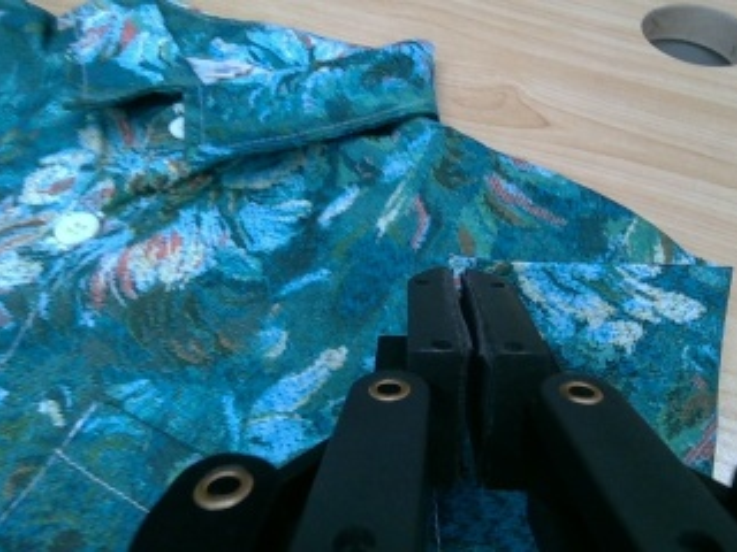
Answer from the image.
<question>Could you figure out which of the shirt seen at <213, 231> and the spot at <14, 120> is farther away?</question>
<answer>the spot at <14, 120></answer>
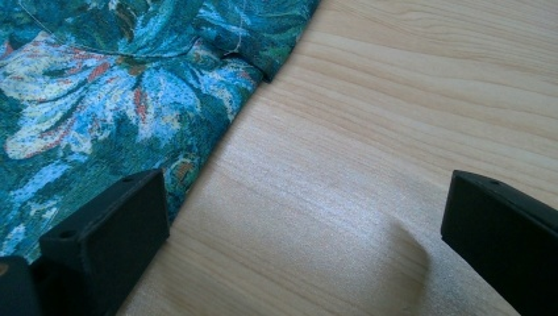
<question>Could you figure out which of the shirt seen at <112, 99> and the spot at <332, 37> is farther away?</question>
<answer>the spot at <332, 37></answer>
